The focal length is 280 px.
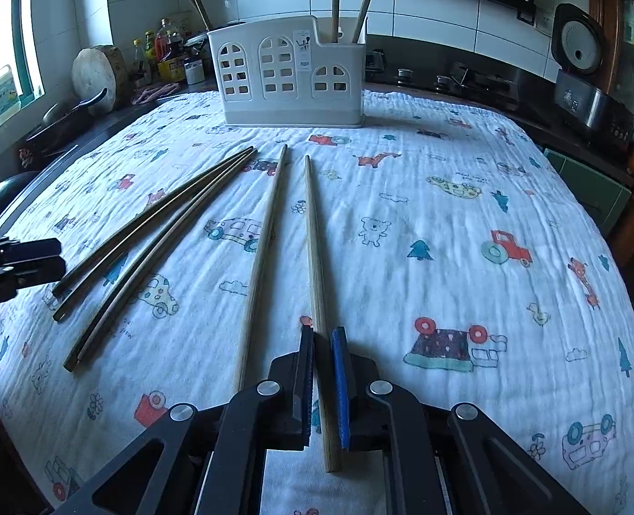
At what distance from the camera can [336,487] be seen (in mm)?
82

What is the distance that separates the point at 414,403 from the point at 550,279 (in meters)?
0.16

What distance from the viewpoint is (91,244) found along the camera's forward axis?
0.622ft

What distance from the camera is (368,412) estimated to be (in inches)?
2.63

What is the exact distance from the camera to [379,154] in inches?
10.06

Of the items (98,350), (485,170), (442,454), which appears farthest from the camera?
(485,170)

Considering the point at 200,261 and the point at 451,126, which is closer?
the point at 200,261

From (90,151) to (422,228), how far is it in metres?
0.81

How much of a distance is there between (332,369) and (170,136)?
1.303ft

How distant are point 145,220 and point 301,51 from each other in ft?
0.79

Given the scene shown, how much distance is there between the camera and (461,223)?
0.605 feet

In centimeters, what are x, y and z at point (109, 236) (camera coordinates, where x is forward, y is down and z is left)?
(19.5, -2.0, 18.2)

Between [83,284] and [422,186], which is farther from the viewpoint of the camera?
[422,186]

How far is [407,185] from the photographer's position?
0.22m

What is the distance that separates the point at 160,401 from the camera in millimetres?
106

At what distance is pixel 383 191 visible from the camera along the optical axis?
0.690 feet

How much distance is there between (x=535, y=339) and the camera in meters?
0.12

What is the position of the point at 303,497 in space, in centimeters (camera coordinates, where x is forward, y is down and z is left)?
(7.9, 9.3, 0.5)

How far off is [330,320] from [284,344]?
2.6cm

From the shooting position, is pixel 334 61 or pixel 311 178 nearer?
pixel 311 178

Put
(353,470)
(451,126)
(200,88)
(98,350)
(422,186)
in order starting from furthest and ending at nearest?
(200,88) > (451,126) > (422,186) > (98,350) > (353,470)

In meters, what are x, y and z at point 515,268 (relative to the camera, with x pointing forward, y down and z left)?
(0.153, 0.006, -0.133)

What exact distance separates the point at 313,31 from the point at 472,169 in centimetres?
22.4
